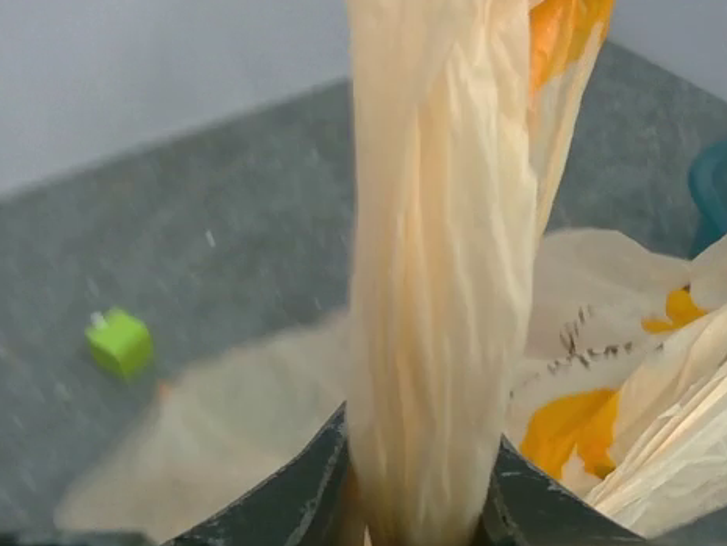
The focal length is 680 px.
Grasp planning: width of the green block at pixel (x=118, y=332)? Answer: 3.8 centimetres.
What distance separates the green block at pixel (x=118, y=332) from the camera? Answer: 38.5 centimetres.
